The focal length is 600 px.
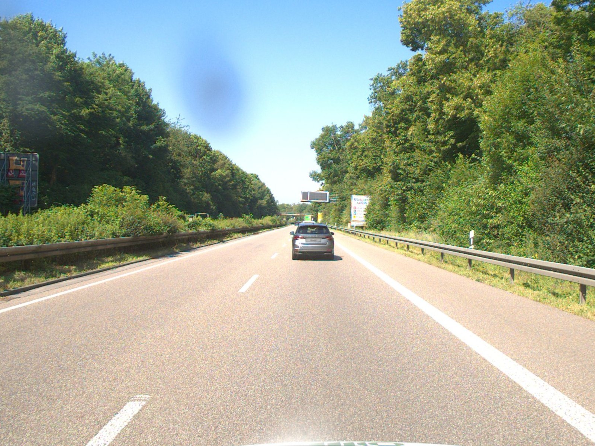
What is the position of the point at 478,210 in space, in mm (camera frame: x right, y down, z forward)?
(7436, -505, 24374)

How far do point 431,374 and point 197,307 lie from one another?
221 inches

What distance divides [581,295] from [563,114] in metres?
7.60

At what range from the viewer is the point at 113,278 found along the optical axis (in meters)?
15.9

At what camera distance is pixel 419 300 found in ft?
39.6

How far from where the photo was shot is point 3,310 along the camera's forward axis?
34.0 ft

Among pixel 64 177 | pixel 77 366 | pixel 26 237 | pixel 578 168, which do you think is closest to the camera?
pixel 77 366

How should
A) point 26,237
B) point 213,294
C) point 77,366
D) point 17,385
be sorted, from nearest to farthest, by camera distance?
point 17,385, point 77,366, point 213,294, point 26,237

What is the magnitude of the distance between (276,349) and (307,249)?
15439 millimetres

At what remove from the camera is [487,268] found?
62.3 ft

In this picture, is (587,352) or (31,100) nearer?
(587,352)

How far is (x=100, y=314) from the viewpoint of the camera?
10023 millimetres

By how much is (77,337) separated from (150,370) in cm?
226

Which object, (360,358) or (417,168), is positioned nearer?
(360,358)

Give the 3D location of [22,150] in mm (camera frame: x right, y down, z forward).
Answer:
(-24567, -6169, 54765)

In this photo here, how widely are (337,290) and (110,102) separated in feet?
184

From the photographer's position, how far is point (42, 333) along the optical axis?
8.28 metres

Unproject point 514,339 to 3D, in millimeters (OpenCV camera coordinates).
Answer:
(2955, 1511, 8077)

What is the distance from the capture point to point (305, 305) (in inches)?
442

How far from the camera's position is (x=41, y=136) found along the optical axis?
54.9 meters

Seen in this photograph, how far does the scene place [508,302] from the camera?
38.9 feet

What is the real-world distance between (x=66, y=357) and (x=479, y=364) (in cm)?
462
